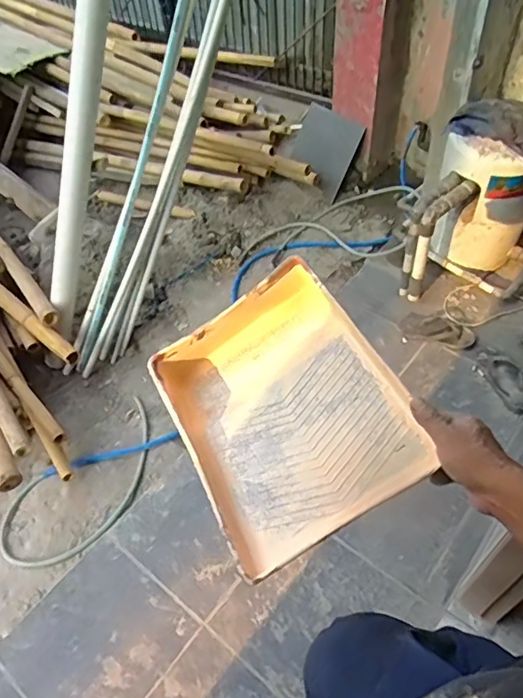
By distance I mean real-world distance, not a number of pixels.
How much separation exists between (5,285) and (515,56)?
2420 mm

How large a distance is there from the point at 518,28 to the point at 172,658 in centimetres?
273.6

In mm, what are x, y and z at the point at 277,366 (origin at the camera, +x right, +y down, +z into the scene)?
(22, 25, 783)

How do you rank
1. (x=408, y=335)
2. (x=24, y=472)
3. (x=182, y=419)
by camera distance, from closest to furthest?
(x=182, y=419) < (x=24, y=472) < (x=408, y=335)

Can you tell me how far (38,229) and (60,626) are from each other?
1744 millimetres

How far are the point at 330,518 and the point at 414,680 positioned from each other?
175mm

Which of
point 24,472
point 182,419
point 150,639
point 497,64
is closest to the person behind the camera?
point 182,419

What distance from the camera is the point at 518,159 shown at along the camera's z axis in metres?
1.941

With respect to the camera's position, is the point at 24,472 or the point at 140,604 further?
the point at 24,472

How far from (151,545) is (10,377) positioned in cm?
81.4

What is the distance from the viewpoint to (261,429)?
28.27 inches

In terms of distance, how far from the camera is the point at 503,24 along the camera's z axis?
2.380 meters

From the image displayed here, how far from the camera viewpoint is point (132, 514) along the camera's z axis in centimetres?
172.3

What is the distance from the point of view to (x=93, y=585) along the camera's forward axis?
1544 mm

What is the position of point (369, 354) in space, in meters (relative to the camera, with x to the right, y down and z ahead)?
(0.139, 0.007, 0.698)

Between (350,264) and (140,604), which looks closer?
(140,604)

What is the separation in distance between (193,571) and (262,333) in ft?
3.341

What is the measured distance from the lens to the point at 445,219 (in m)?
2.102

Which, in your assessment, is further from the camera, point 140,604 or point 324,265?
point 324,265

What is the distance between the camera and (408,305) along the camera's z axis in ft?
7.265

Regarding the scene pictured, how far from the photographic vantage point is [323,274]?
266.2 centimetres

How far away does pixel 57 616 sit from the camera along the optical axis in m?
1.506

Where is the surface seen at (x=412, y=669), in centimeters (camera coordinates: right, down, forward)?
(15.5, 32.9, 55.8)
